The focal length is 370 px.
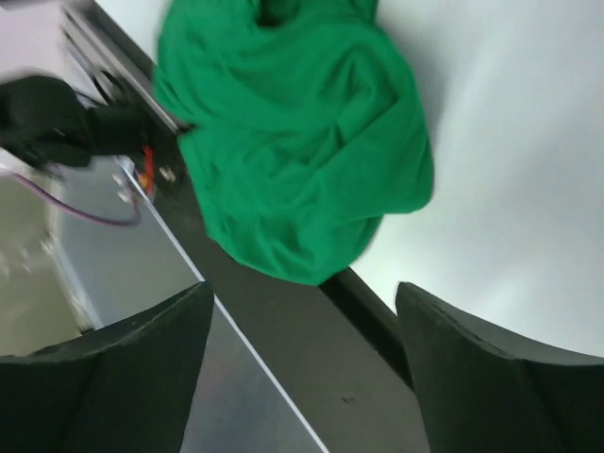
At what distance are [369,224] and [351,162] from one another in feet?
0.169

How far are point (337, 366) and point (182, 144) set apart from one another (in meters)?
0.268

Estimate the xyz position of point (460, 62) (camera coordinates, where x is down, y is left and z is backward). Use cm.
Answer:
(-9.5, -8.8, -20.9)

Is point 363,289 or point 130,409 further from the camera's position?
point 363,289

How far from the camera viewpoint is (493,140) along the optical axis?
0.679 ft

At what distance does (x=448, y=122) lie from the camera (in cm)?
22.1

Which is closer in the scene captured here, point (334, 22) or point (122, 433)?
point (122, 433)

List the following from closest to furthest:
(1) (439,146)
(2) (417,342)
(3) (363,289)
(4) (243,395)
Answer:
(2) (417,342) → (1) (439,146) → (3) (363,289) → (4) (243,395)

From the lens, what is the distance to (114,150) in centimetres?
42.8

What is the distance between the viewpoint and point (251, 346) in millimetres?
409

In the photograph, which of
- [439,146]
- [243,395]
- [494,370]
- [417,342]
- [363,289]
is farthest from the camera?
[243,395]

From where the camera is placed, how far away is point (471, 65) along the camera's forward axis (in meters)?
0.206

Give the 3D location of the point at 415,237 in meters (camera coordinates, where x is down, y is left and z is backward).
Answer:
(0.006, -0.075, -0.252)

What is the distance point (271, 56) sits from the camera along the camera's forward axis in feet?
0.846

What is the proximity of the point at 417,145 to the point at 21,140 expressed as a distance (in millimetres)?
366

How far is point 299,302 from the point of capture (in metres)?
0.338

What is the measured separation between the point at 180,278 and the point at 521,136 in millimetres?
426

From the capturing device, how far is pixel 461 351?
8.3cm

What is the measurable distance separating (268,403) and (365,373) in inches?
6.32

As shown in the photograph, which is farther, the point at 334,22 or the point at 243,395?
the point at 243,395

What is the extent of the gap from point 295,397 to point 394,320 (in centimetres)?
15.7

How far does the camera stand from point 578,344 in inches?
7.85

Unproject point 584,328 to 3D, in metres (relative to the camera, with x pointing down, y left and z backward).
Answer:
(0.054, -0.150, -0.197)
